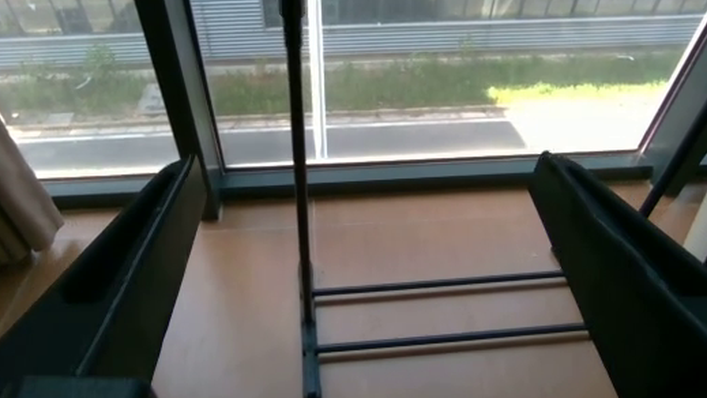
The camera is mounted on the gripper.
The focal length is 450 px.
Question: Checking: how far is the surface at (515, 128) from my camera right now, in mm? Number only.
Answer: 922

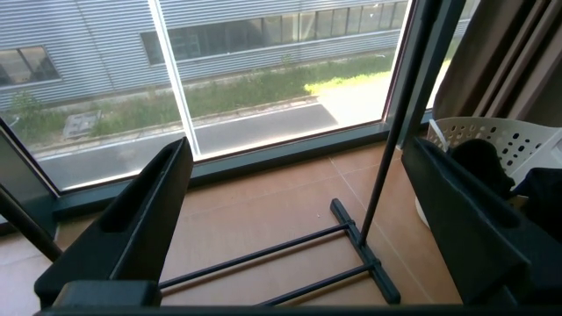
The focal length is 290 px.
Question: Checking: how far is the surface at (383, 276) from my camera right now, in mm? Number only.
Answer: 560

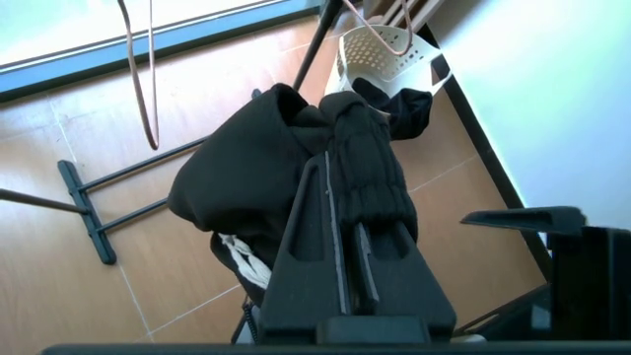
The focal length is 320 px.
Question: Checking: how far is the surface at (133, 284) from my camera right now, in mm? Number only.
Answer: 1264

